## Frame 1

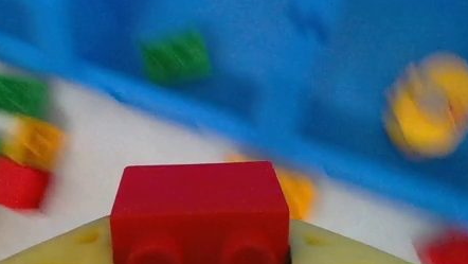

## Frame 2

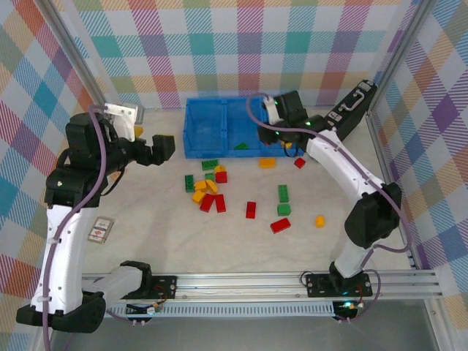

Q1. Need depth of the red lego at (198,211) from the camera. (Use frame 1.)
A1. about 0.074 meters

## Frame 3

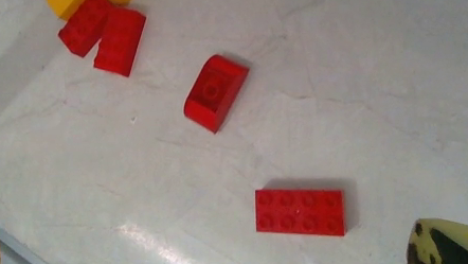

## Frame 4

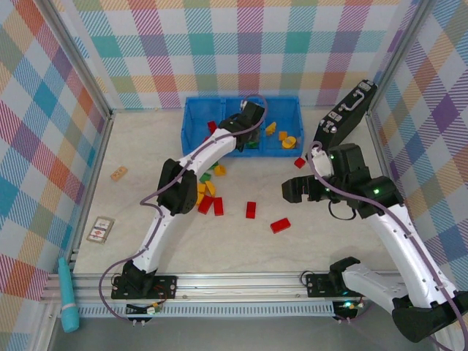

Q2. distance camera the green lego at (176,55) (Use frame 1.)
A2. about 0.321 meters

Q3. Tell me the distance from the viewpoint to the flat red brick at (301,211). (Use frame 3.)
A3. about 0.303 meters

